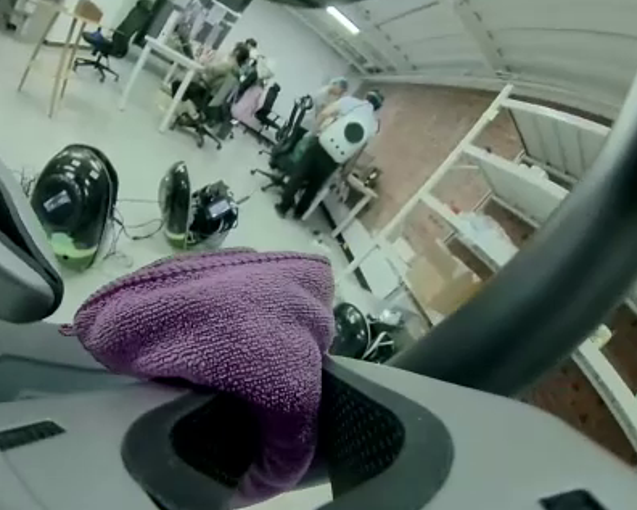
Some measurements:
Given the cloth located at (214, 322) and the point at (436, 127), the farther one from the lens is the point at (436, 127).
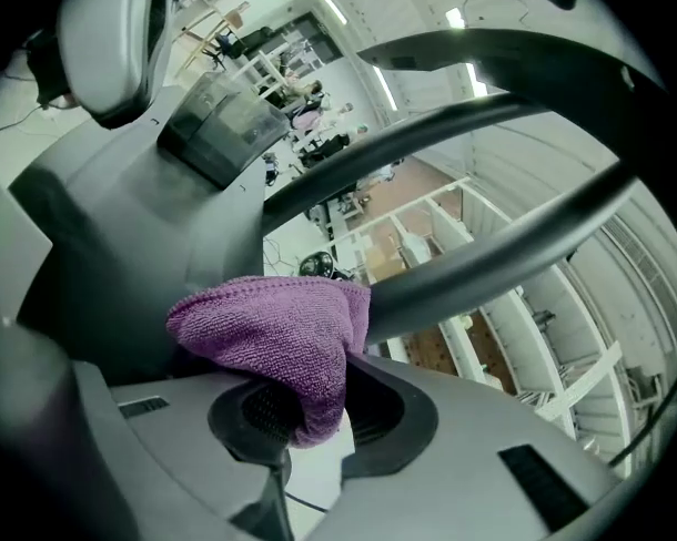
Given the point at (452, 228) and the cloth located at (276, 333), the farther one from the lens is the point at (452, 228).
